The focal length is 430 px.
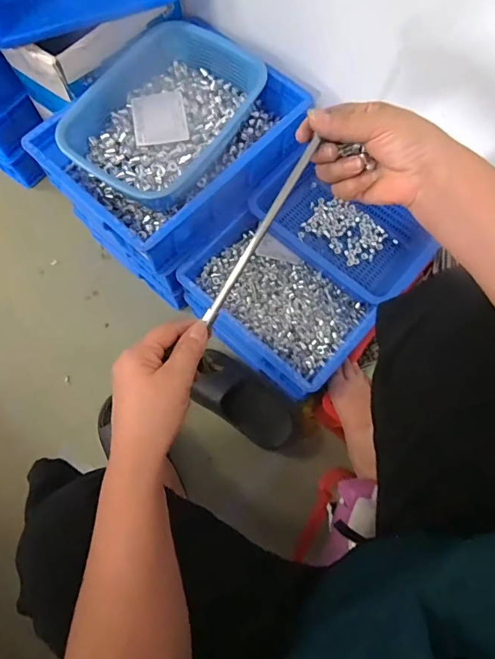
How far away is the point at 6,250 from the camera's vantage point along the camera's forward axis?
3.156 feet

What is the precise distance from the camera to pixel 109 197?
0.734 meters

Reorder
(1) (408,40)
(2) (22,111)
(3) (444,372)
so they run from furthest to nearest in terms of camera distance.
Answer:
(2) (22,111)
(1) (408,40)
(3) (444,372)

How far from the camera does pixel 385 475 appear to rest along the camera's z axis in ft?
1.677

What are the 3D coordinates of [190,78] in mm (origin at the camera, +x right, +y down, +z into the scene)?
(-108, -468, 766)

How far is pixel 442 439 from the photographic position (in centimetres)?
46.0

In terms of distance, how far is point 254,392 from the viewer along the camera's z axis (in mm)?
806

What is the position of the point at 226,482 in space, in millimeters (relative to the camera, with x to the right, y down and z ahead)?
(-43, 285, 843)

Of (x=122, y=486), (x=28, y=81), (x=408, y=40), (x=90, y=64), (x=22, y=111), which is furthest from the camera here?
(x=22, y=111)

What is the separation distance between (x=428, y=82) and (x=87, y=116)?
1.804ft

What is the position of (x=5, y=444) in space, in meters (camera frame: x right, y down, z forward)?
(-0.460, 0.216, 0.822)

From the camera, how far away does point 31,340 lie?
2.968ft

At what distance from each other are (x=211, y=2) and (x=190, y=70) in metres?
0.114

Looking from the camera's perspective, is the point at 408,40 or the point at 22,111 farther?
the point at 22,111

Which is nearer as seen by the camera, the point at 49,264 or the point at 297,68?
the point at 297,68

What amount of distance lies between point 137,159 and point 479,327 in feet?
1.896

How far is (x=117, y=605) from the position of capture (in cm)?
31.4

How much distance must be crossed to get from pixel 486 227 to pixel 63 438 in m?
0.792

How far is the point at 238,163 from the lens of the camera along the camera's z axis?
0.716m

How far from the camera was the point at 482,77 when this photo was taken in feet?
1.893

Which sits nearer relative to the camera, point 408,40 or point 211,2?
point 408,40

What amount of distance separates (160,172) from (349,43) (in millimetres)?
366

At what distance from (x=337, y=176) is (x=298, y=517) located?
0.673m
